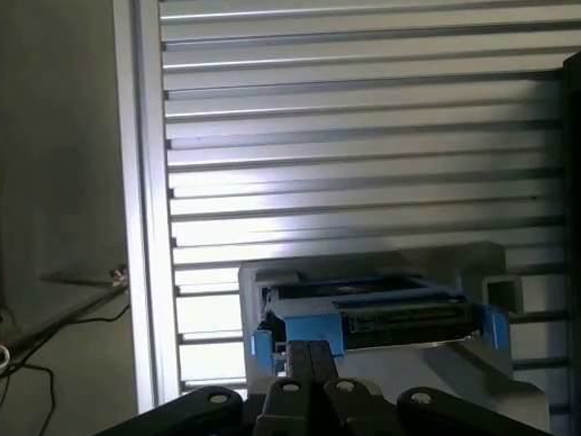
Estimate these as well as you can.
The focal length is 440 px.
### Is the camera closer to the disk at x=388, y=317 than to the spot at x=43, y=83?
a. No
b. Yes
b

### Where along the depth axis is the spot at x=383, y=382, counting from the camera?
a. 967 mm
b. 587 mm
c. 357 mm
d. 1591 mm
c

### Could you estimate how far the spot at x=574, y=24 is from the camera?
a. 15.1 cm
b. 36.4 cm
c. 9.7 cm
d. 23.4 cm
b

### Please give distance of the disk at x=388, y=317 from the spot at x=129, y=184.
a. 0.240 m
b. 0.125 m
a

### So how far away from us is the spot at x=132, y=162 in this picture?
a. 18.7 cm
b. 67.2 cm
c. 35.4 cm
c

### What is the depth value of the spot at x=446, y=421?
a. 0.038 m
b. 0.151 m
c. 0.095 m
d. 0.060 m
c

